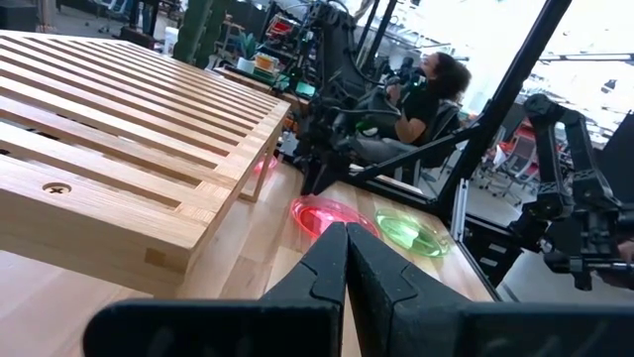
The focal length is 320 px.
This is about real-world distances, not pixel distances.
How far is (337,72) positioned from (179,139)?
19.37 inches

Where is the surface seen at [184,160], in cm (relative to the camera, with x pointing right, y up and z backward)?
(-8.6, 1.3, -20.6)

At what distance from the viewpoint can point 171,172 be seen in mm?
185

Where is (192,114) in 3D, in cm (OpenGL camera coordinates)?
(-10.9, 5.7, -27.5)

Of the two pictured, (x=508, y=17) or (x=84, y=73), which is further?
(x=508, y=17)

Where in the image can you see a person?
(427,94)

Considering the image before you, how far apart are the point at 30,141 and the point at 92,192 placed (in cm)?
5.3

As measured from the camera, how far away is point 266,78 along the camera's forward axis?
6.969 feet

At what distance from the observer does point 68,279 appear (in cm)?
29.1

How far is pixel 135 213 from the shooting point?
14.0cm

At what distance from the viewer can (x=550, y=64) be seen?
469.1 centimetres

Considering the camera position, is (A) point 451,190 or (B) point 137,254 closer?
(B) point 137,254

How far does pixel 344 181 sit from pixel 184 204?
25.91 inches

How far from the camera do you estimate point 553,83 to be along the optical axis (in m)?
4.711

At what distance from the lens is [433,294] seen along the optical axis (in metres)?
0.060

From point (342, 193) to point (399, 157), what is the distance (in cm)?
17.6

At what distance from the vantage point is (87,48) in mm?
342

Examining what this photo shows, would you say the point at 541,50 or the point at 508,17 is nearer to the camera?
the point at 541,50
